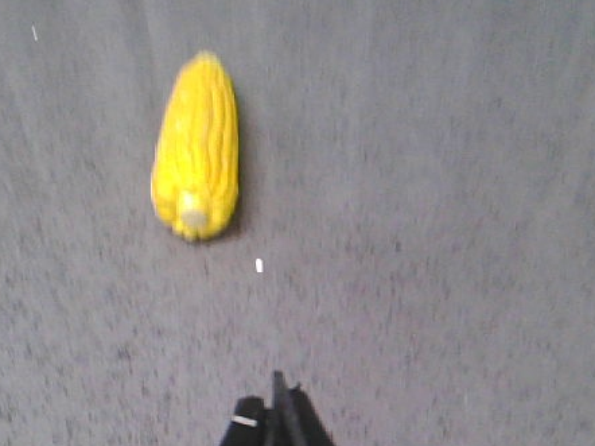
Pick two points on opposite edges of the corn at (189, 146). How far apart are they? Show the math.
Actual size ≈ 5.0 cm
Edge pixels: (156, 146), (237, 146)
Apparent size = 237 - 156 = 81 px
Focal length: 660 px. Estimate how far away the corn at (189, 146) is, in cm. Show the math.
Depth = focal length * actual size / apparent size = 660 * 5.0 / 81 = 40.7 cm
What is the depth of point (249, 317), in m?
0.36
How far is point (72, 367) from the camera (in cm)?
33.8
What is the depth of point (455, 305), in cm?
36.1
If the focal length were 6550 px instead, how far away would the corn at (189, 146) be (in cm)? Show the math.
Depth = focal length * actual size / apparent size = 6550 * 5.0 / 81 = 404.3 cm
